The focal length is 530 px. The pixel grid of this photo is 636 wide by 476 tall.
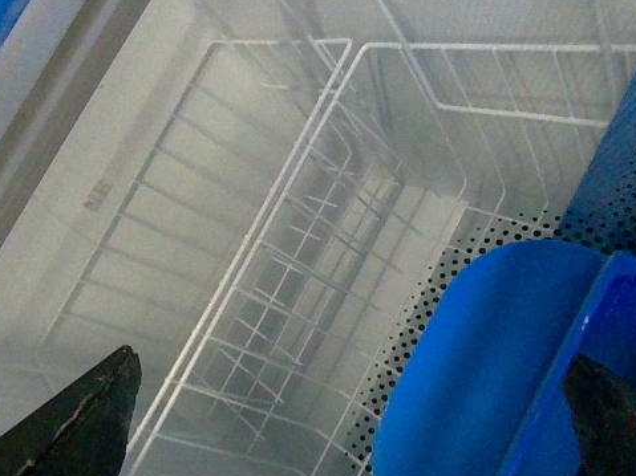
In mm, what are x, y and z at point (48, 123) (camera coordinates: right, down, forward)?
(-124, -53, 241)

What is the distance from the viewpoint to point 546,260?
0.132 m

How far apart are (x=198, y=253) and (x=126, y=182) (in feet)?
0.398

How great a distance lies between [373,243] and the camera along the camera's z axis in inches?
25.18

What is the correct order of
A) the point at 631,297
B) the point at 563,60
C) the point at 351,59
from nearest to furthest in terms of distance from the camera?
the point at 631,297 < the point at 563,60 < the point at 351,59

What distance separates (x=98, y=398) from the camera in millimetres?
81

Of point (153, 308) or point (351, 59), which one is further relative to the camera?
point (153, 308)

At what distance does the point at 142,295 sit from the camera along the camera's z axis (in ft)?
1.888

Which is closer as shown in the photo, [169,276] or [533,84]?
[533,84]

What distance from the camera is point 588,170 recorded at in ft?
0.521

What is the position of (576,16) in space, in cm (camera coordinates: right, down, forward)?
(13.0, -11.1, 27.2)

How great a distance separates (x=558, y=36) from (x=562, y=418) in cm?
25.0

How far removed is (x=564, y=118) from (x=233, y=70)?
35.0 centimetres

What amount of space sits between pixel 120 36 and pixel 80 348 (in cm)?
39.3

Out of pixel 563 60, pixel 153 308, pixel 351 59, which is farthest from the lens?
pixel 153 308

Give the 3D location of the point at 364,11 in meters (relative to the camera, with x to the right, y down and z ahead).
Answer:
(0.032, -0.157, 0.372)

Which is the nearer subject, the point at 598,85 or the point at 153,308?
the point at 598,85

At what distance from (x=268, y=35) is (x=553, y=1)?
27.5 cm

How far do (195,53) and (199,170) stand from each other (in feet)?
0.393

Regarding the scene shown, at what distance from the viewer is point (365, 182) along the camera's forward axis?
67.8 centimetres

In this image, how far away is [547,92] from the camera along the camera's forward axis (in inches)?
13.43

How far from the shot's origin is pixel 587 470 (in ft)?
0.300

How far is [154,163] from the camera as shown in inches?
21.40
